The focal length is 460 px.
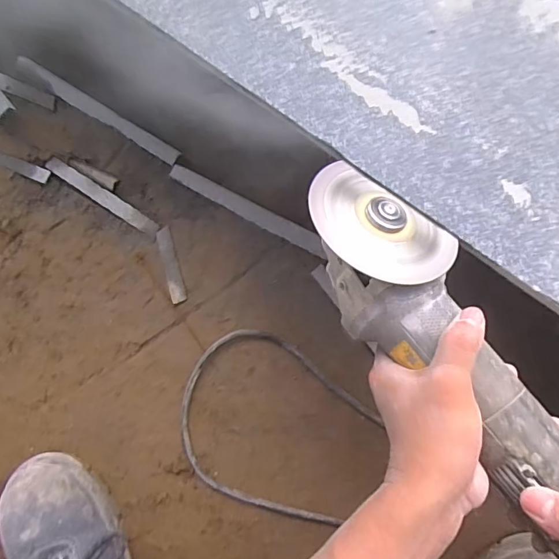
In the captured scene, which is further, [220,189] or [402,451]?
[220,189]

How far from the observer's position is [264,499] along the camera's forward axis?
493 mm

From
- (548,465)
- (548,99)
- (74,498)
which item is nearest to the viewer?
(548,465)

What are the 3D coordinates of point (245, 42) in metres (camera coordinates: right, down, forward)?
(-0.026, -0.182, 0.354)

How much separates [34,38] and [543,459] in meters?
0.696

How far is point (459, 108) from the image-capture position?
33.3cm

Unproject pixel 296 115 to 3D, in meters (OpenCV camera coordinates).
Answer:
(0.013, -0.122, 0.344)

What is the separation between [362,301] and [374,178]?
3.53 inches

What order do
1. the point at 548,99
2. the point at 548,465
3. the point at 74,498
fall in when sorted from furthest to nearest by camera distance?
the point at 74,498
the point at 548,99
the point at 548,465

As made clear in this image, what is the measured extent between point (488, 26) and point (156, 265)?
15.99 inches

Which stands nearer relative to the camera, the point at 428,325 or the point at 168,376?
the point at 428,325

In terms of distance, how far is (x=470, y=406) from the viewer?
0.899 feet

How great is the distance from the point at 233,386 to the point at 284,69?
0.329 meters

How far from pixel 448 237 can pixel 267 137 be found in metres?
0.151

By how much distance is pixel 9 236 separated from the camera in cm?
58.8

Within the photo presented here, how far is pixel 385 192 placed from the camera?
32.7 cm

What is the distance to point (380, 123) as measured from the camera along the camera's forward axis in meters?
0.336

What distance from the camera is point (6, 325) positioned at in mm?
570

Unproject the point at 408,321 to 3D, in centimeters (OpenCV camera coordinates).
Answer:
(8.6, 2.8, 30.8)

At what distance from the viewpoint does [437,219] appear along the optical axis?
32.5 centimetres

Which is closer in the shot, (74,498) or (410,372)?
(410,372)

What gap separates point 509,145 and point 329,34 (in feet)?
0.511

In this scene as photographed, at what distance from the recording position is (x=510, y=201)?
322mm
